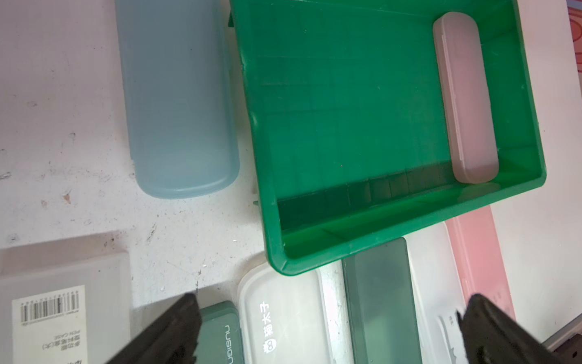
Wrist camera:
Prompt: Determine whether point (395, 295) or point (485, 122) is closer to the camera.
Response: point (395, 295)

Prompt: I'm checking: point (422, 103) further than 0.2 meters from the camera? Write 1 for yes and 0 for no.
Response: 1

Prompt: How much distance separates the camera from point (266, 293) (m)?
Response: 0.243

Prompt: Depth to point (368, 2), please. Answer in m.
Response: 0.286

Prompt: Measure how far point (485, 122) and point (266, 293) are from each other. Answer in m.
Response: 0.337

